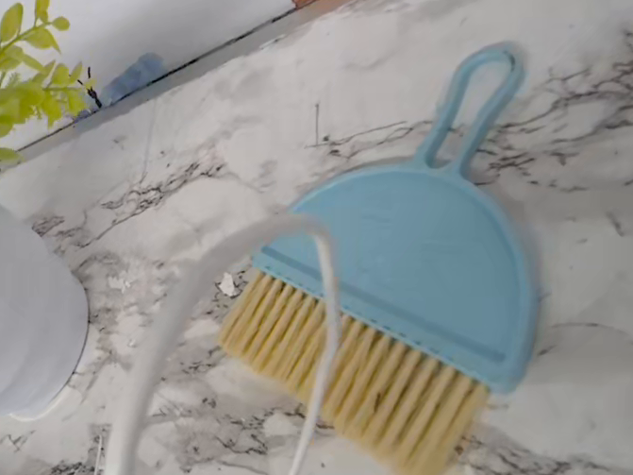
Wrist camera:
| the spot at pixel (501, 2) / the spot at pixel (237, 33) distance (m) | 0.174 |
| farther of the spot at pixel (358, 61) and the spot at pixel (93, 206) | spot at pixel (93, 206) |
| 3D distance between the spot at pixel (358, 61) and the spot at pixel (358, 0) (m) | 0.040 |
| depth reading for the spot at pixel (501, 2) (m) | 0.321 |
